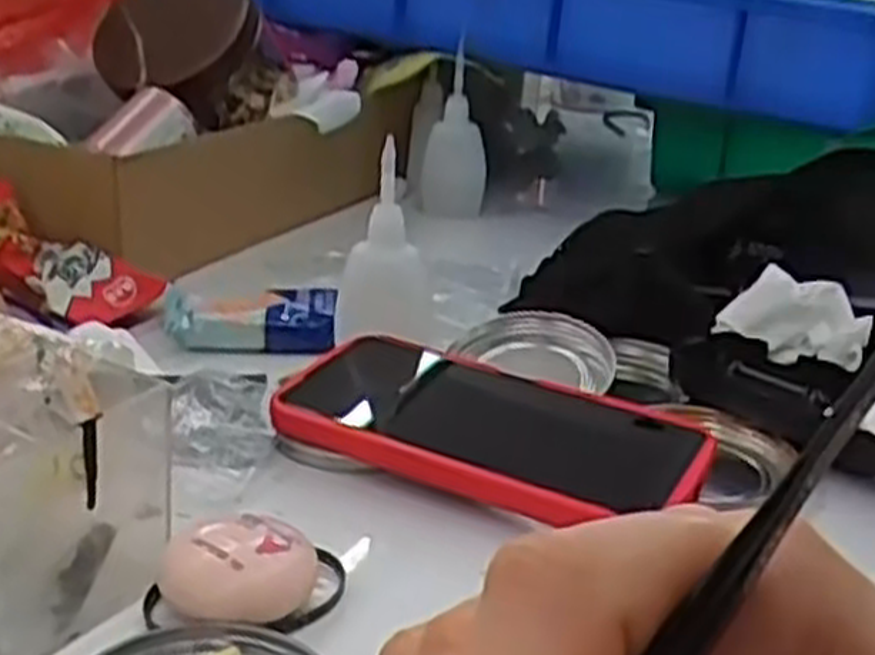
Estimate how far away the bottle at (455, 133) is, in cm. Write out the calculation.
Endpoints: (462, 38), (443, 217)
Real size ≈ 12.2 cm
Size in pixels = sqrt((462 - 443)^2 + (217 - 38)^2) = 180 px
Focal length ≈ 1140 px
Distance = focal length * real size / size in pixels = 1140 * 12.2 / 180 = 77.3 cm
